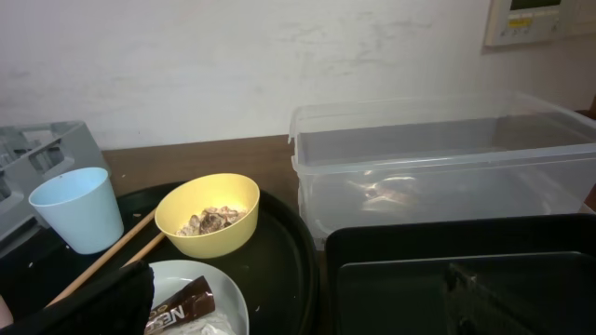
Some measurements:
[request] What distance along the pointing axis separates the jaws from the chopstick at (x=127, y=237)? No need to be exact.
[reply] 23 centimetres
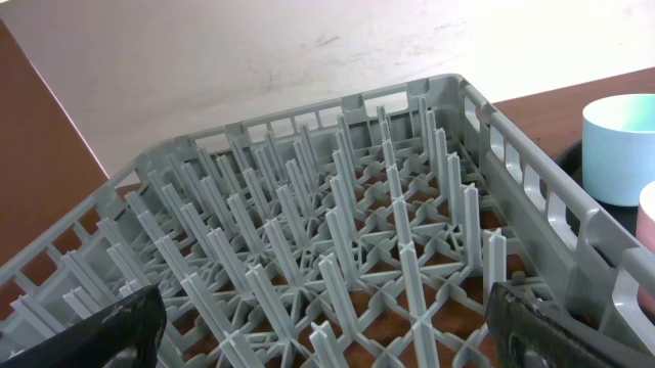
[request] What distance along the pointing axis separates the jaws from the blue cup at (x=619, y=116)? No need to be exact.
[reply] 24 centimetres
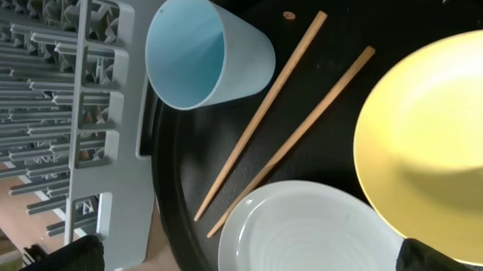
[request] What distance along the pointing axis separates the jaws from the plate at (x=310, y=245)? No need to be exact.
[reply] 13 centimetres
